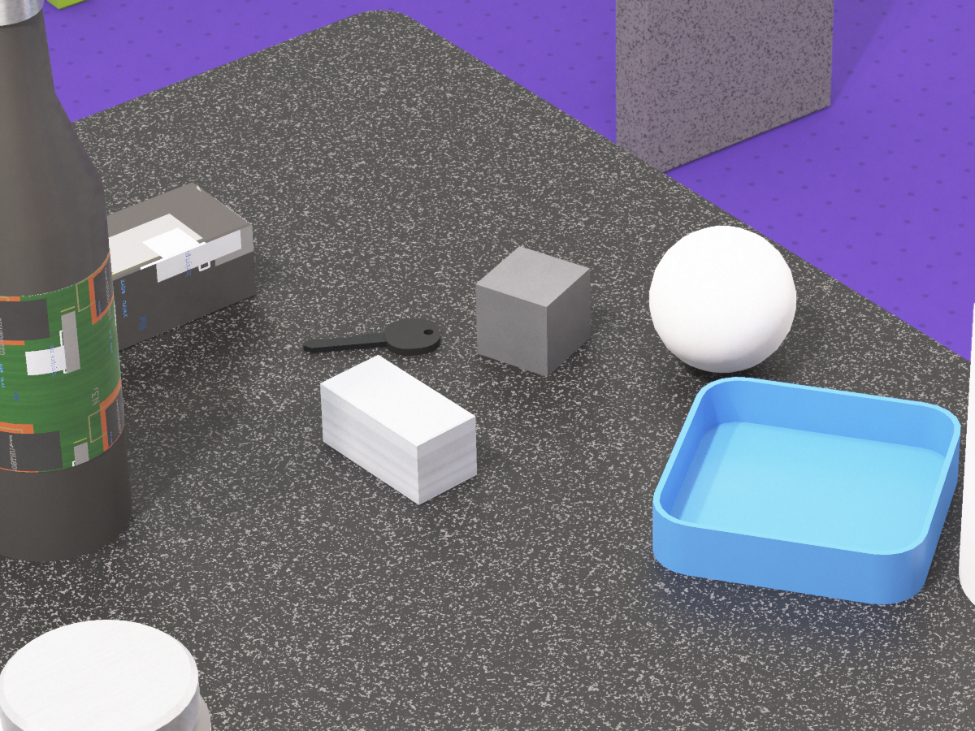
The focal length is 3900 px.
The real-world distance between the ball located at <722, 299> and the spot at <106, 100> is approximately 1.51 m.
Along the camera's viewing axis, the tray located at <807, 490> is 1.44 m out.
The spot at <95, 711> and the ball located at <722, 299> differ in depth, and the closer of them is the spot at <95, 711>.
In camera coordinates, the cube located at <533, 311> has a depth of 1.50 m.
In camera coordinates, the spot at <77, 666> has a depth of 1.18 m.
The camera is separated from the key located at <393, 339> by 1.53 m.
